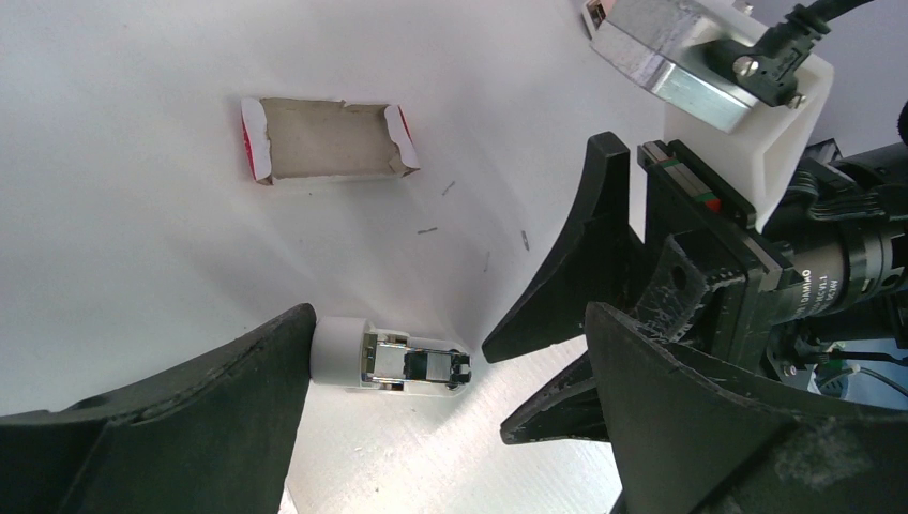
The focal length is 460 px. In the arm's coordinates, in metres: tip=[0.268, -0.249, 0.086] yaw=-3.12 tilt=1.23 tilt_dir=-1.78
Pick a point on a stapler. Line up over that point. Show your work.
Stapler: pixel (396, 364)
Where the gripper would land: (381, 333)
Offset right in the picture ≈ 0.008 m
Offset up in the picture ≈ -0.013 m
Picture right, in the arm's axes = (cos(yaw), sin(yaw)) = (cos(-3.12), sin(-3.12)) = (-1.000, -0.022)
Picture up, in the arm's axes = (-sin(yaw), cos(yaw)) = (0.022, -1.000)
Move = offset right × picture right + offset up × picture up = 0.008 × (-1.000, -0.022) + (-0.013) × (0.022, -1.000) = (-0.008, 0.013) m
Target = tip + move = (0.268, -0.249) + (-0.008, 0.013) = (0.260, -0.236) m
Distance to move = √((-0.008)² + 0.013²) = 0.015 m
Lined up before the move (within 0.02 m)? 0.015 < 0.02, so yes
